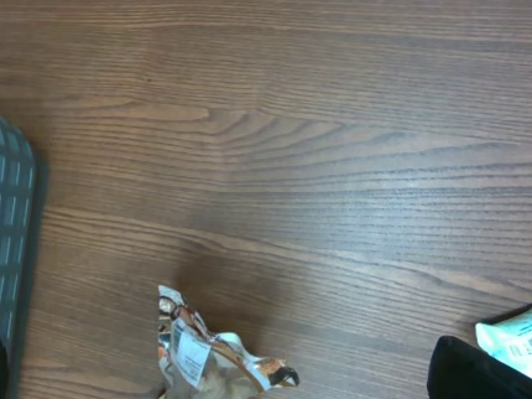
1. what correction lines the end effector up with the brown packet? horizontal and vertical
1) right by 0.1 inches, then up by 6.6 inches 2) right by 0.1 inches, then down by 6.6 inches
2
